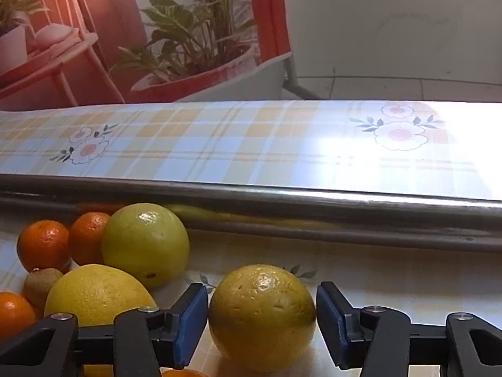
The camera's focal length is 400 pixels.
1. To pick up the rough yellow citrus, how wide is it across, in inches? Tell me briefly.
Just about 1.5 in.
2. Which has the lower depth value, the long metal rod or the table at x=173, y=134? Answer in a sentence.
The long metal rod is closer to the camera.
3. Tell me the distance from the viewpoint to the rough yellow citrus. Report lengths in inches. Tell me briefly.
Somewhere near 5.1 in.
